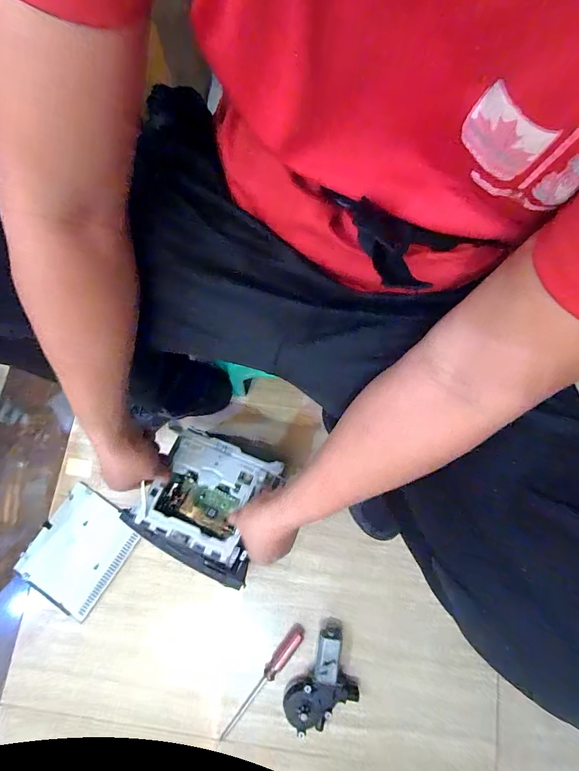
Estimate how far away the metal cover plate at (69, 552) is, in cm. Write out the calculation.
Edge pixels: (115, 505), (44, 597)
Actual span parallel to the image plane: about 20.9 cm
Apparent span = sqrt((115 - 44)^2 + (597 - 505)^2) = 116 px
Focal length: about 370 px
Depth = focal length * actual span / apparent span = 370 * 20.9 / 116 = 66.7 cm
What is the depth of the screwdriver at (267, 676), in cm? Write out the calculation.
Edge pixels: (301, 624), (219, 743)
Actual span parallel to the image plane: about 23.8 cm
Apparent span = sqrt((301 - 219)^2 + (743 - 624)^2) = 145 px
Depth = focal length * actual span / apparent span = 370 * 23.8 / 145 = 60.7 cm
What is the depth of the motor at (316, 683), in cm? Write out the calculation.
Edge pixels: (342, 625), (287, 721)
Actual span parallel to the image plane: about 17.9 cm
Apparent span = sqrt((342 - 287)^2 + (721 - 625)^2) = 111 px
Depth = focal length * actual span / apparent span = 370 * 17.9 / 111 = 59.7 cm
